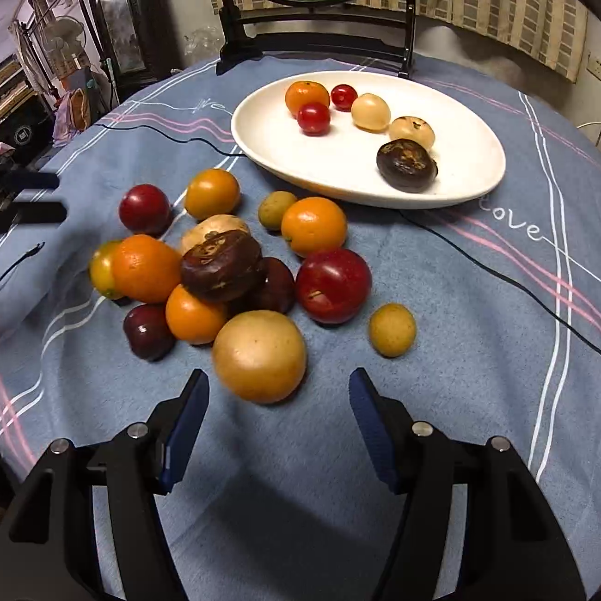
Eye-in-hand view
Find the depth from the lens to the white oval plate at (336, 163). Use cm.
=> 21.1
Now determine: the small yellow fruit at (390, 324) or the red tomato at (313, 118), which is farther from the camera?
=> red tomato
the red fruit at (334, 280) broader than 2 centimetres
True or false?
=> true
